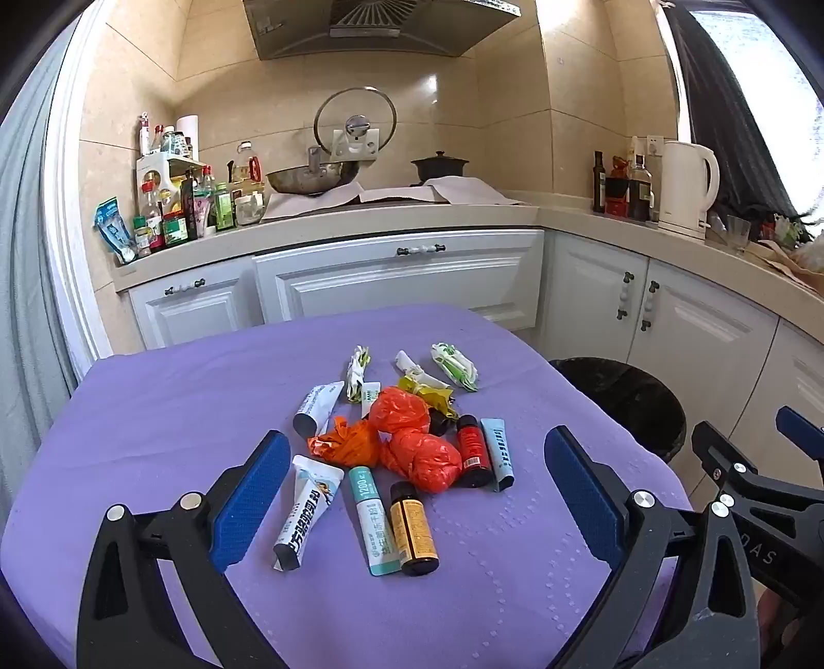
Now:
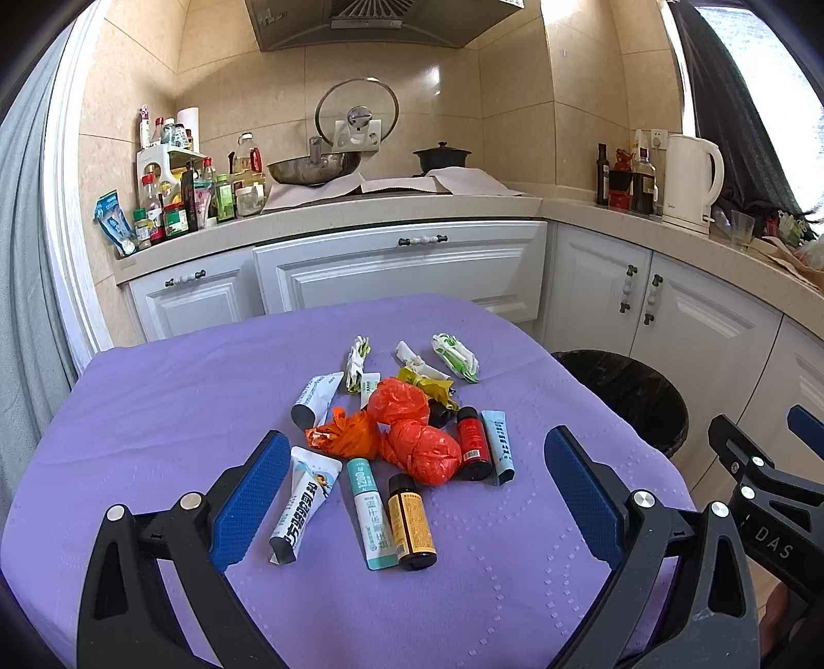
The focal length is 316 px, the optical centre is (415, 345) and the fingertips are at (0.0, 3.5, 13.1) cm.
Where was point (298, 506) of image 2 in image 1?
[302, 513]
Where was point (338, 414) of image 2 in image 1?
[339, 422]
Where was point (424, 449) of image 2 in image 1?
[425, 456]
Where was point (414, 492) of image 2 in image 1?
[415, 499]
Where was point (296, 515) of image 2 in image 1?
[300, 523]
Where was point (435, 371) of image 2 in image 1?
[435, 380]
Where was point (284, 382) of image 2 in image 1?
[285, 390]
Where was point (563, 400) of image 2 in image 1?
[562, 407]
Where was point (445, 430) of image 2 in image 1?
[445, 438]
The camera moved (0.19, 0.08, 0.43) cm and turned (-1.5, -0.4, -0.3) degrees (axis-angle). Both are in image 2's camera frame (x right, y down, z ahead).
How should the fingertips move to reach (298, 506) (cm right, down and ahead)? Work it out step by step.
Same point in image 1: (302, 513)
Lens distortion: too large to triangulate
Estimated depth ≈ 17.2 cm
Right of the camera ≈ -7.4 cm
Down from the camera ≈ 10.2 cm
From the fingertips = (right, down, depth) - fingertips = (-7.4, 10.2, 17.2) - (0.0, 3.5, 13.1) = (-7.4, 6.7, 4.1) cm
Would the fingertips close on that exact spot? no
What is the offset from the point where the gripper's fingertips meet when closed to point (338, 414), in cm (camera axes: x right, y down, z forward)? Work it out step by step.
Same point in image 1: (339, 422)
Lens distortion: small
Without the rotation = (339, 422) rotated by (1.5, 0.4, 0.3) degrees = (341, 413)
Shift in x = 341 - 338 = 3 px, too small to triangulate
Estimated depth ≈ 24.9 cm
Right of the camera ≈ -6.4 cm
Down from the camera ≈ 5.6 cm
From the fingertips = (right, down, depth) - fingertips = (-6.4, 5.6, 24.9) - (0.0, 3.5, 13.1) = (-6.4, 2.1, 11.8) cm
Would the fingertips close on that exact spot? no
